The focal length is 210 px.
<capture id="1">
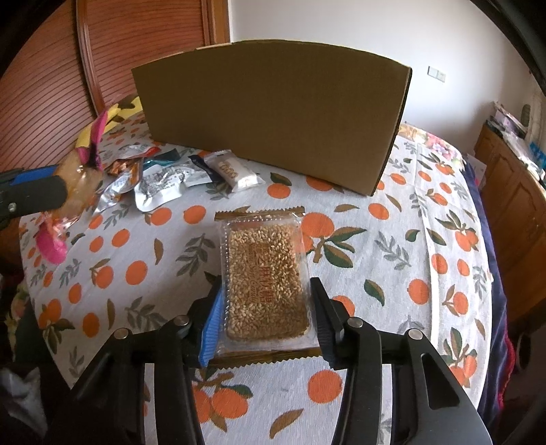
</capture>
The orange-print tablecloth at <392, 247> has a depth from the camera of 14.6cm.
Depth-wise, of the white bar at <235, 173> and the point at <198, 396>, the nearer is the point at <198, 396>.
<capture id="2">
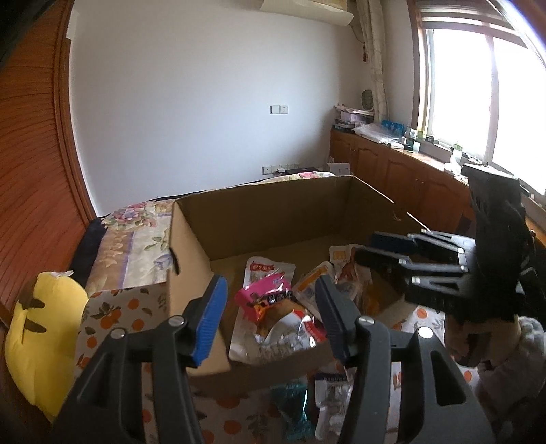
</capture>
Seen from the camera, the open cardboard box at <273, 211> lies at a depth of 33.9cm.
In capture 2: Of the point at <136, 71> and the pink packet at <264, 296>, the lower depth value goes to the pink packet at <264, 296>.
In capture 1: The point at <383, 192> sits 18.5cm from the camera.
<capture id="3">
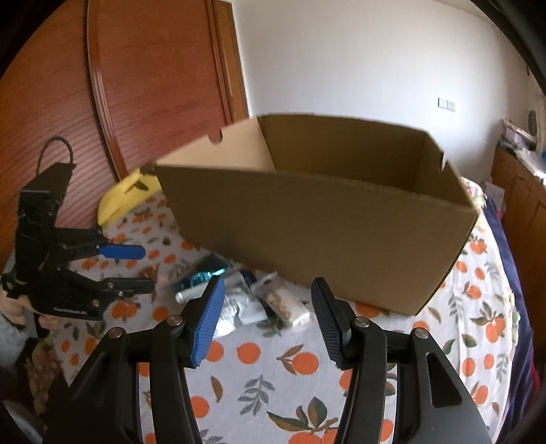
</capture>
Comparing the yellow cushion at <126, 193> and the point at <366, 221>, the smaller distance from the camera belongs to the point at <366, 221>.
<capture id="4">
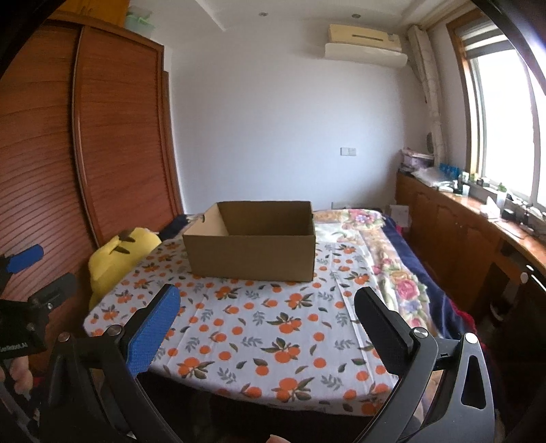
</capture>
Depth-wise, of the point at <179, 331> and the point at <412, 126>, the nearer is the point at <179, 331>.
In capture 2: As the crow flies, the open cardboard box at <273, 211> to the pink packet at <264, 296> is 14.5cm.
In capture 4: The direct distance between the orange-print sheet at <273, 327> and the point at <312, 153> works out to 200.2cm.
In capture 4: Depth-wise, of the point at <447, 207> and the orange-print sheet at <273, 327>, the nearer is the orange-print sheet at <273, 327>.
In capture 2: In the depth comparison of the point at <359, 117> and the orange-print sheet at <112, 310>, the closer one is the orange-print sheet at <112, 310>.
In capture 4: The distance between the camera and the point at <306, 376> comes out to 25.9cm.
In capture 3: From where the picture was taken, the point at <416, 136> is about 23.6cm away.
